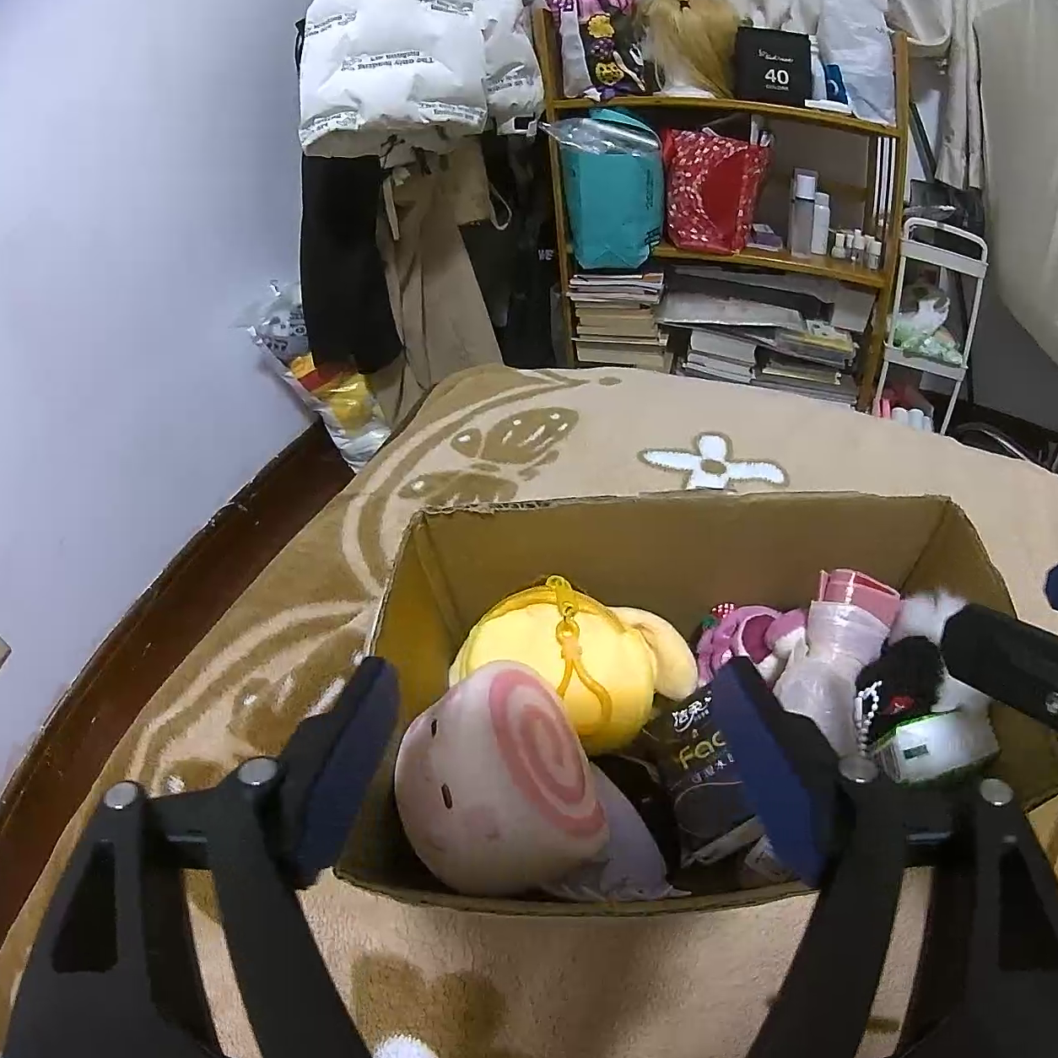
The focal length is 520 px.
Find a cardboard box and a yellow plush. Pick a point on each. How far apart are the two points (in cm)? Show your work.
Cardboard box: at (679, 553), depth ≈ 21.5 cm
Yellow plush: at (604, 661), depth ≈ 19.7 cm
Difference across the image ≈ 5.2 cm
Depth difference = 21.5 - 19.7 = 1.8 cm
Distance = √(difference across the image² + depth difference²) = √(5.2² + 1.8²) = 5.5 cm
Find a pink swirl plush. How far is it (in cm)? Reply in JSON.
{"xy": [496, 797], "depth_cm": 13.4}
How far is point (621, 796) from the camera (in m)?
0.175
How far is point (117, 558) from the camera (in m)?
0.750
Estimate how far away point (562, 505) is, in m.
0.198
